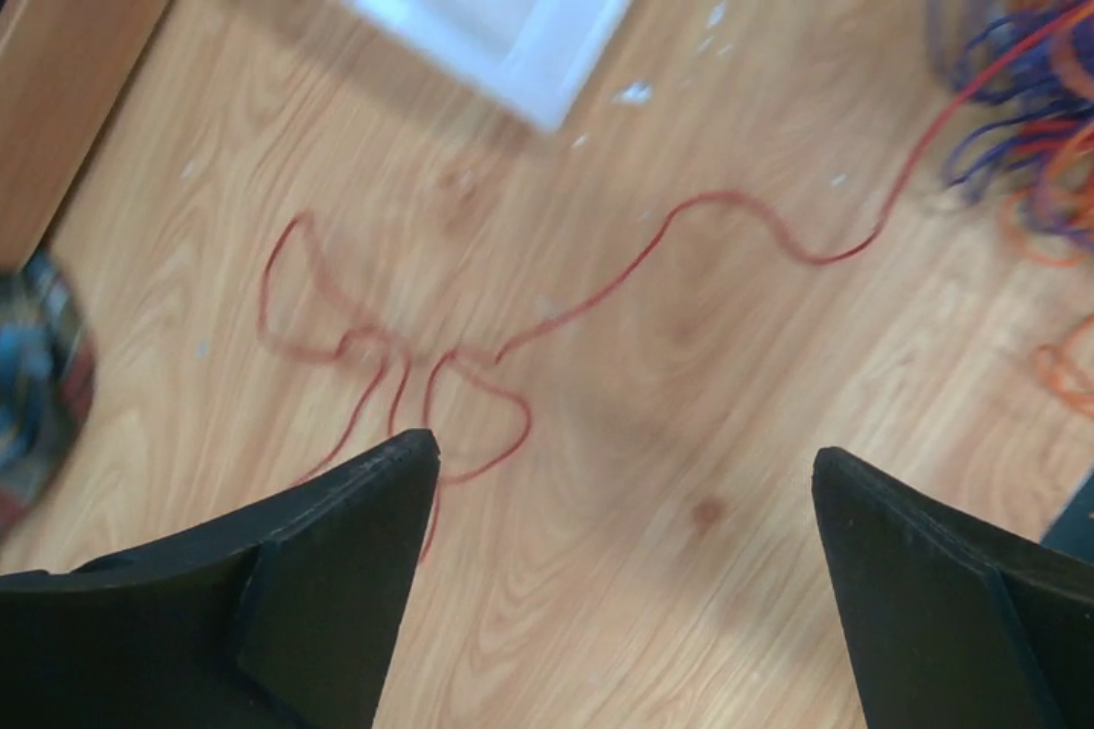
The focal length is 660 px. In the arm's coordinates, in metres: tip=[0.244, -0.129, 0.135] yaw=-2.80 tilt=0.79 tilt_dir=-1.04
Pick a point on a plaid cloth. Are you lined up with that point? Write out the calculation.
Plaid cloth: pixel (29, 348)
Going straight down, the gripper lands at: (682, 388)
Offset right in the picture ≈ -0.304 m
Offset up in the picture ≈ 0.007 m
Picture right, in the arm's axes = (cos(yaw), sin(yaw)) = (cos(-2.80), sin(-2.80)) = (-0.942, -0.335)
Picture up, in the arm's axes = (-sin(yaw), cos(yaw)) = (0.335, -0.942)
Move = offset right × picture right + offset up × picture up = -0.304 × (-0.942, -0.335) + 0.007 × (0.335, -0.942) = (0.289, 0.095) m
New position = tip + move = (0.244, -0.129) + (0.289, 0.095) = (0.533, -0.034) m
Length of the move = √(0.289² + 0.095²) = 0.304 m
Lined up (within 0.02 m)? 0.304 ≥ 0.02, so no
